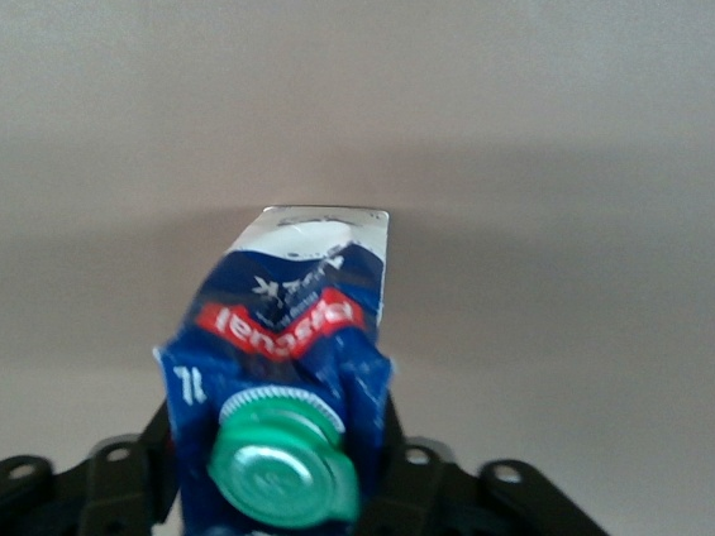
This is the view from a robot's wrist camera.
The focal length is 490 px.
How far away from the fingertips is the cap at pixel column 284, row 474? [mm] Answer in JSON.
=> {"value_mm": 58}
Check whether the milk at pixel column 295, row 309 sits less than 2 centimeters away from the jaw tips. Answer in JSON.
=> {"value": false}
